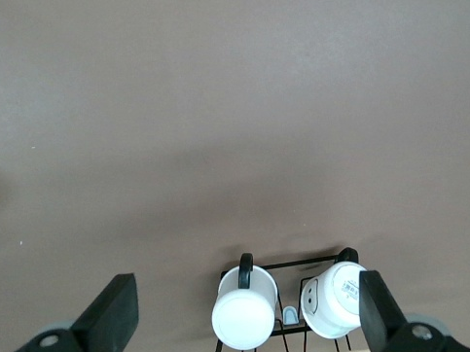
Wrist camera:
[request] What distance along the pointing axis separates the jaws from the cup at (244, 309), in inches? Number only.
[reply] 12.7
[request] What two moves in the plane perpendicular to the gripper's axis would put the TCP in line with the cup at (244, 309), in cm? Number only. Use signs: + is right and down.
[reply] (-2.6, 20.6)
